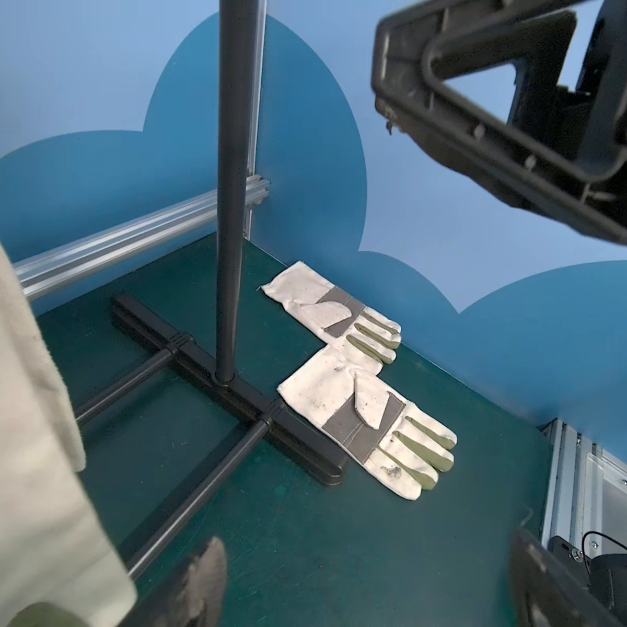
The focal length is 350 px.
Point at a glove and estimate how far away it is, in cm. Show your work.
Location: (387, 434)
Opposite edges: (305, 364), (437, 474)
Size in the image = √((437 − 305)² + (474 − 364)²) = 172 px
True size ≈ 24.0 cm
Distance = focal length × true size / size in the image = 350 × 24.0 / 172 = 48.8 cm
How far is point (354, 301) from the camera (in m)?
0.654
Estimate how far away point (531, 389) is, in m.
0.634
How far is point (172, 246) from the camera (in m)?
0.573
